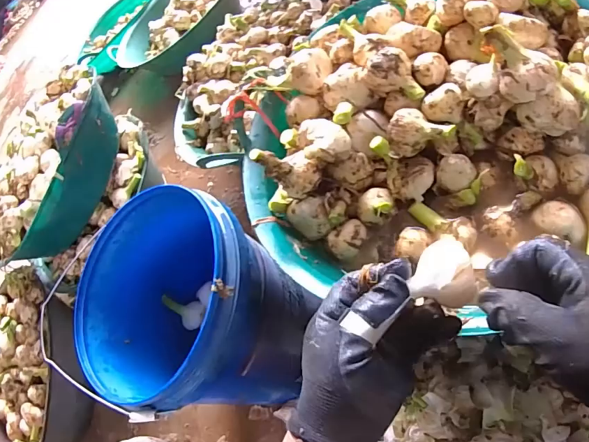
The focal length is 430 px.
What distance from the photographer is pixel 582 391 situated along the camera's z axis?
17.5 centimetres

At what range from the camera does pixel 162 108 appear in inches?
61.66

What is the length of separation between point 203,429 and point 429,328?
770mm

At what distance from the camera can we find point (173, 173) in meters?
1.29

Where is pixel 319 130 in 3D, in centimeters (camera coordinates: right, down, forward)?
(2.6, -10.3, 48.7)

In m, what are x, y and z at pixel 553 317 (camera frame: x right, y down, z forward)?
(0.137, 0.049, 0.195)

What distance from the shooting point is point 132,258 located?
2.382 ft

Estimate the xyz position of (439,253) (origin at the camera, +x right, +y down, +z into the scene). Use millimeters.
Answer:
(95, 21, 272)

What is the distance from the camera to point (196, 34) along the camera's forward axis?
1440 mm

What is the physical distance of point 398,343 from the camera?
283 mm

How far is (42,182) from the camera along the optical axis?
84.4 centimetres

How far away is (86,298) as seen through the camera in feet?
2.14

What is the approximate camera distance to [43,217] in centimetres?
87.0
